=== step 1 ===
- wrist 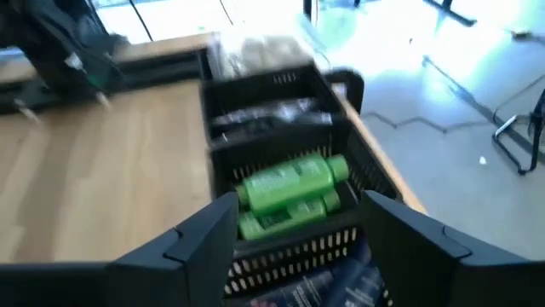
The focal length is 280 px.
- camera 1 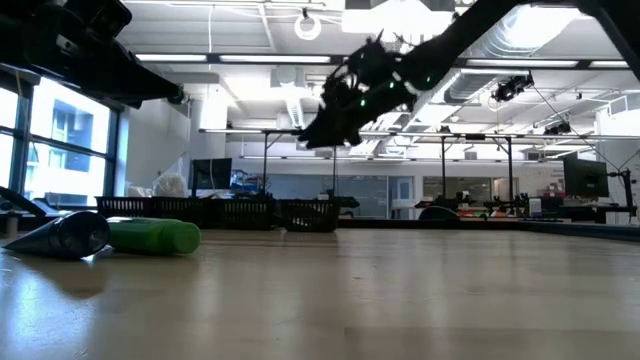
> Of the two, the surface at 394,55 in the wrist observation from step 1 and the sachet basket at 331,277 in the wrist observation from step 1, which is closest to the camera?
Should be the sachet basket at 331,277 in the wrist observation from step 1.
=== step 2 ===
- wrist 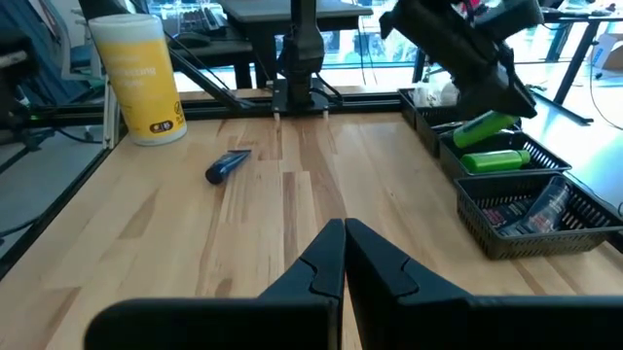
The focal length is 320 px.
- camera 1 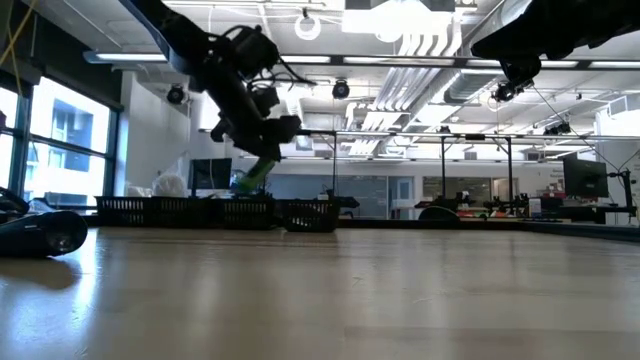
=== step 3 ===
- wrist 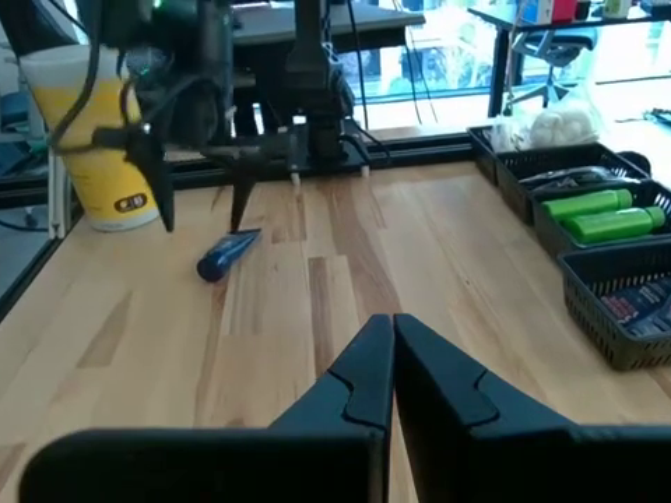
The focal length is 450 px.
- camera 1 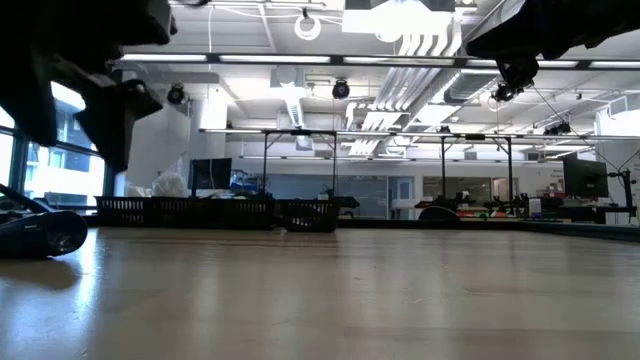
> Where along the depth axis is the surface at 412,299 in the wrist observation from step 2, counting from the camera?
The camera is 56 mm from the surface at 412,299 in the wrist observation from step 2.
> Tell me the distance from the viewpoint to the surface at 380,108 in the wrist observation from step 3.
It's about 3523 mm away.
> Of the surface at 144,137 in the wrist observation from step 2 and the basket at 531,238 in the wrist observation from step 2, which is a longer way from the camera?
Farther: the surface at 144,137 in the wrist observation from step 2
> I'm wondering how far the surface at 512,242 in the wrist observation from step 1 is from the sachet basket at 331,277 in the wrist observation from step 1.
Around 1252 mm.
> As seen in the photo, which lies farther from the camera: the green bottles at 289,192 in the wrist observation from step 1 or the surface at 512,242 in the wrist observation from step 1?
The more distant is the surface at 512,242 in the wrist observation from step 1.
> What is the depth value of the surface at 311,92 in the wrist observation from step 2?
Roughly 711 mm.
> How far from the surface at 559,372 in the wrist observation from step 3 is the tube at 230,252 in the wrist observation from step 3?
They're about 348 mm apart.
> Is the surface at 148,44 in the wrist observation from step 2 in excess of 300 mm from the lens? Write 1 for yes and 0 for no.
1
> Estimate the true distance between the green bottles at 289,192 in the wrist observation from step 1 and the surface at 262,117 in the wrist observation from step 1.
I'd say 91 mm.
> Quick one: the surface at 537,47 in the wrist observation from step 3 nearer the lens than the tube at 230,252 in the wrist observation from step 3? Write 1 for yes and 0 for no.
0
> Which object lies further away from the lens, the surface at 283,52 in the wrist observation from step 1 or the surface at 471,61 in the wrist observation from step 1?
The surface at 471,61 in the wrist observation from step 1, it's more distant.
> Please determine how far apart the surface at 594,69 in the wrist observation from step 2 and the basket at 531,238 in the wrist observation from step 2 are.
Close to 4419 mm.
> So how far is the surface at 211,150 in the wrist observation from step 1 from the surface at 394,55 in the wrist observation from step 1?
They're about 2190 mm apart.
